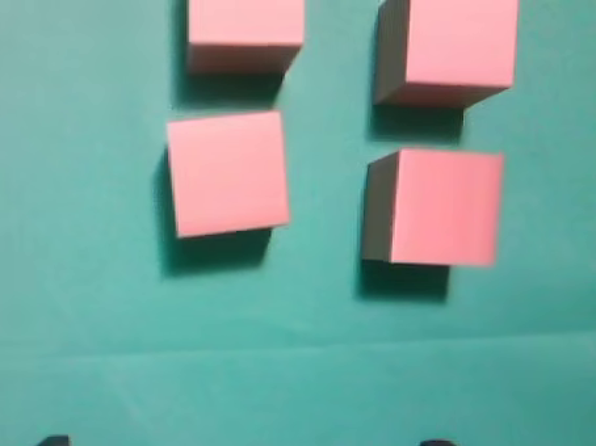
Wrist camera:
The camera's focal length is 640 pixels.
Operator: I'd like to know the width of the pink-topped cube at (227, 158).
Robot: About 29 mm.
Operator: What's the distance to the pink-topped cube at (227, 158) from the camera position?
Robot: About 167 mm.
